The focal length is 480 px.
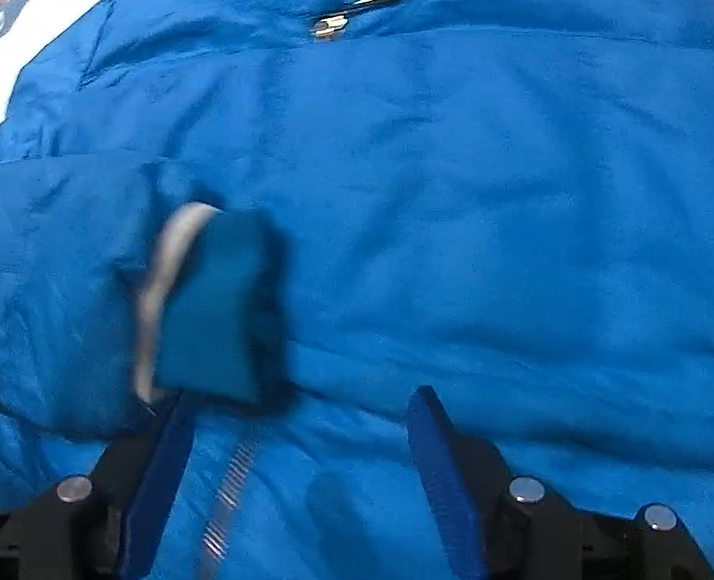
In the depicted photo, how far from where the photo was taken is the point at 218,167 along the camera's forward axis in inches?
7.47

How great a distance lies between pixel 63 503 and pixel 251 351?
101 mm

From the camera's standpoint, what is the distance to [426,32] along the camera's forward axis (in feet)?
0.597

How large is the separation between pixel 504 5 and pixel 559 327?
0.445ft

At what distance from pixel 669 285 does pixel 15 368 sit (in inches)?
10.16

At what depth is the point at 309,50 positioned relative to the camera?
0.191 metres

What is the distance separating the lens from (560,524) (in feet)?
0.224

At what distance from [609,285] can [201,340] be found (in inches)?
5.54

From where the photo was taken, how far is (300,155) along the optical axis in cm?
17.9

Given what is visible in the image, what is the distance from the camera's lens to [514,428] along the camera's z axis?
0.462ft

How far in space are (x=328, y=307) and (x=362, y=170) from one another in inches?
2.00

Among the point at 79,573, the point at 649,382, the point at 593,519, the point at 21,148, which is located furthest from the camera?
the point at 21,148

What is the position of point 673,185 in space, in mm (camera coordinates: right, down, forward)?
(111, -35, 138)

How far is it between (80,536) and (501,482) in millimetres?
74

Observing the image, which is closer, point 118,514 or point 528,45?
point 118,514

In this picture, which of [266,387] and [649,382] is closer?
[649,382]

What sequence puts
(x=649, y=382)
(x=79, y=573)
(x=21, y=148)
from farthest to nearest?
(x=21, y=148)
(x=649, y=382)
(x=79, y=573)

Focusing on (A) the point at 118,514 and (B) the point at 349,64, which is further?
(B) the point at 349,64

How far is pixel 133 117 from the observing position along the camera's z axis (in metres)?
0.205

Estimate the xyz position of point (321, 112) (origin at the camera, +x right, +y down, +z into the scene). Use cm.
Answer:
(-1.3, -7.0, 18.0)

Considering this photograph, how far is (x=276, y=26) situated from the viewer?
0.675ft

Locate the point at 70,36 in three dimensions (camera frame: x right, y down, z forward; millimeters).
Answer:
(-191, -176, 253)

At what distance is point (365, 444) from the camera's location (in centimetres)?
15.4
